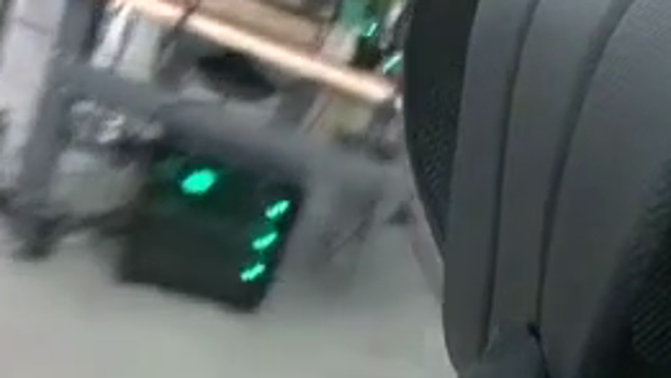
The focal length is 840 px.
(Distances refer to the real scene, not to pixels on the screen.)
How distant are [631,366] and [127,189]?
2.946 meters

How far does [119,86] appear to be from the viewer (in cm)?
278.9

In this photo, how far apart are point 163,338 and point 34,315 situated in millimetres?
350

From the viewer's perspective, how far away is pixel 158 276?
2.795m

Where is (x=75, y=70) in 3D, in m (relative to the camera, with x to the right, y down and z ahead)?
(-0.794, -0.366, 2.783)

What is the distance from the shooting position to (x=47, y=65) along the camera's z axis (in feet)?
9.101

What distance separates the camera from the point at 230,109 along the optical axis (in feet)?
9.646

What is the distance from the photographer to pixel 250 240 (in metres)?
2.804

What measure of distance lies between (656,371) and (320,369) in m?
2.650

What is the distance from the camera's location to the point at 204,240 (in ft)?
9.144

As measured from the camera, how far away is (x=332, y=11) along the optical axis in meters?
3.010

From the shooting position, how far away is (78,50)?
278.4 centimetres

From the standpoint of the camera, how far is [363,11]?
9.843 feet

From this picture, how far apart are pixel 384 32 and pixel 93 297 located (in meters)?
1.296

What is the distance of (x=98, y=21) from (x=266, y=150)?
0.657m

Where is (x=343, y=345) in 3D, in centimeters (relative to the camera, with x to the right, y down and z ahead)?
(3.5, 53.7, 286.7)

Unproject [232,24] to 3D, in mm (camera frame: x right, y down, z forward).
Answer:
(-311, -518, 2743)
